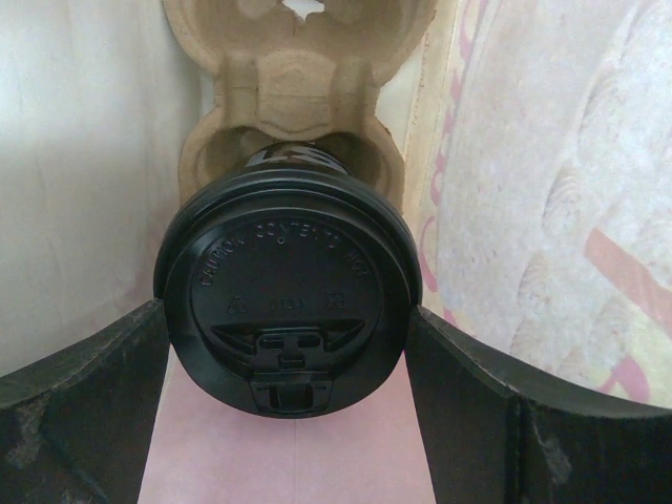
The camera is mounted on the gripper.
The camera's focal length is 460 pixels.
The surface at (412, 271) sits 14cm from the camera.
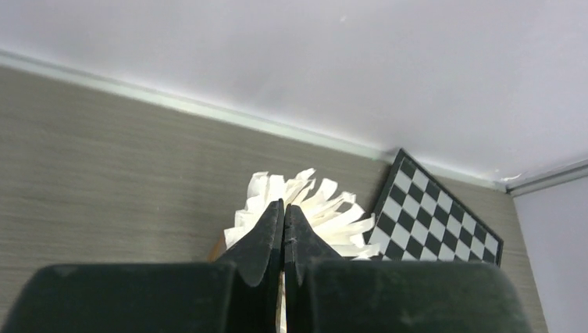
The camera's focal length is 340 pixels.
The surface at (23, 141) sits 40cm from the camera.
